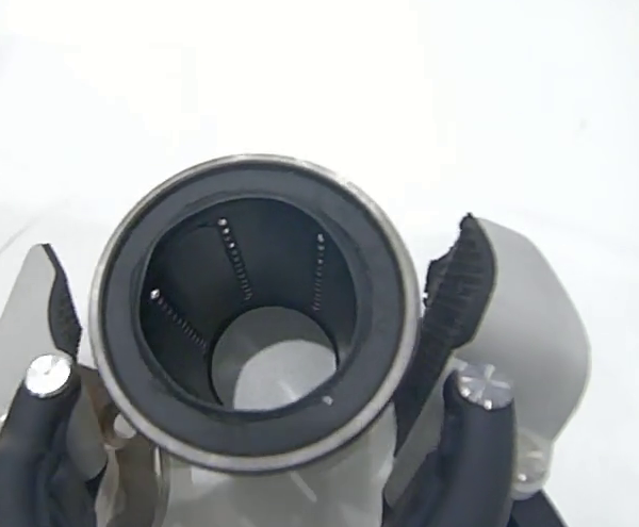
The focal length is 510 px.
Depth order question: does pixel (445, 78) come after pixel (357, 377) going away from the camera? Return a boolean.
True
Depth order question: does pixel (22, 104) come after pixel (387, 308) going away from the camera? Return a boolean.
True
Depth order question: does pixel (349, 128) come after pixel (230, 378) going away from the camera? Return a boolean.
True
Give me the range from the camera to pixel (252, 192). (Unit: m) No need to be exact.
Estimated at 0.09 m.
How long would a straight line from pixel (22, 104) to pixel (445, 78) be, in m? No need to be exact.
~0.15 m
